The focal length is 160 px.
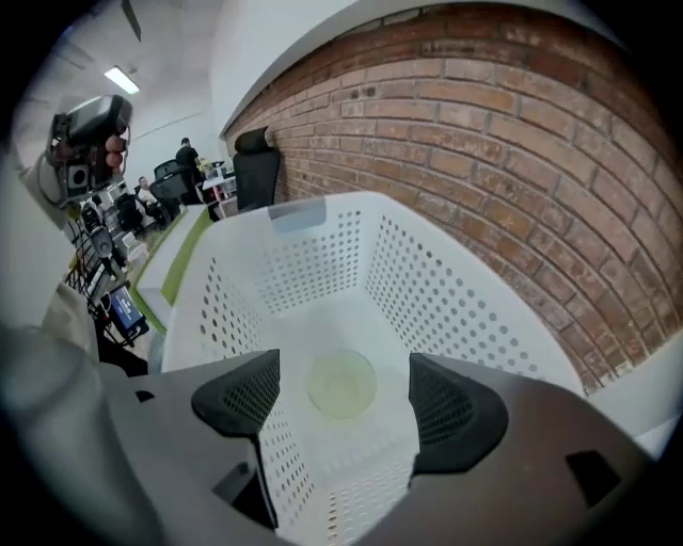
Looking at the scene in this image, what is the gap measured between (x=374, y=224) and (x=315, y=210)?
0.316 ft

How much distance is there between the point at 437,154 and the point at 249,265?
0.48 metres

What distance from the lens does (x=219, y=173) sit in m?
1.42

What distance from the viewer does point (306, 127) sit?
1.898 ft

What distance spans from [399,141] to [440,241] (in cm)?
40.1

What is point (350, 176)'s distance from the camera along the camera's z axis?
1.854 ft

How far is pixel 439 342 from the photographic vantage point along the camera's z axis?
186 millimetres

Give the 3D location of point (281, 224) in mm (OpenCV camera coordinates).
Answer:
(-83, -66, 203)

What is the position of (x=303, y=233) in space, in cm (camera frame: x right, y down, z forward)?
(-5.6, -5.9, 22.3)

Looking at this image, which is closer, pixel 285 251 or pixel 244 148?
pixel 285 251

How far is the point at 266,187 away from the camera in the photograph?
93.9cm

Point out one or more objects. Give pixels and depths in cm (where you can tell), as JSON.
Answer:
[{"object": "round disc", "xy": [343, 385]}, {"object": "green strip", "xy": [176, 266]}, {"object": "basket", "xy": [428, 277], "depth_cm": 18.1}]

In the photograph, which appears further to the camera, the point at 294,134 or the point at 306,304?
the point at 294,134

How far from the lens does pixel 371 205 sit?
9.19 inches

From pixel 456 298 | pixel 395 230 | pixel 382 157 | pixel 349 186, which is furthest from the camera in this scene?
pixel 349 186

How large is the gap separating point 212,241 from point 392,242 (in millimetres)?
240

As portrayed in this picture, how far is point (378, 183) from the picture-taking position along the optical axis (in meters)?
0.49

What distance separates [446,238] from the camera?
0.480ft
